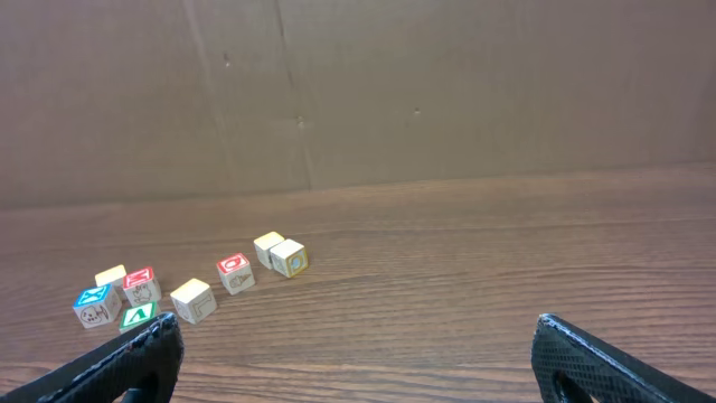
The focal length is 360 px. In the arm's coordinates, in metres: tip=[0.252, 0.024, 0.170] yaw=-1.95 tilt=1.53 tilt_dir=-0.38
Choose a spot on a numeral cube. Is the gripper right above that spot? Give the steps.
Numeral cube: at (289, 258)
Where the gripper would land: below the picture
Error right in the picture ≈ -0.096 m
Error up in the picture ≈ 0.268 m
Picture right, in the arm's axes = (cos(yaw), sin(yaw)) = (cos(-1.95), sin(-1.95)) = (-0.370, -0.929)
Picture up, in the arm's axes = (-sin(yaw), cos(yaw)) = (0.929, -0.370)
Move = error right * picture right + error up * picture up = -0.096 * (-0.370, -0.929) + 0.268 * (0.929, -0.370) = (0.284, -0.010) m
Goal = tip + move = (0.252, 0.024) + (0.284, -0.010) = (0.536, 0.014) m
Distance to move = sqrt(0.284^2 + (-0.010)^2) = 0.284 m
Lined up (within 0.02 m)? 0.284 >= 0.02, so no
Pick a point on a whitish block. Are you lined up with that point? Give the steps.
Whitish block: at (97, 306)
Where the gripper would land: below the picture
Error right in the picture ≈ -0.293 m
Error up in the picture ≈ 0.216 m
Picture right, in the arm's axes = (cos(yaw), sin(yaw)) = (cos(-1.95), sin(-1.95)) = (-0.370, -0.929)
Picture up, in the arm's axes = (-sin(yaw), cos(yaw)) = (0.929, -0.370)
Move = error right * picture right + error up * picture up = -0.293 * (-0.370, -0.929) + 0.216 * (0.929, -0.370) = (0.309, 0.192) m
Goal = tip + move = (0.252, 0.024) + (0.309, 0.192) = (0.561, 0.216) m
Distance to move = sqrt(0.309^2 + 0.192^2) = 0.364 m
Lined up (within 0.02 m)? 0.364 >= 0.02, so no
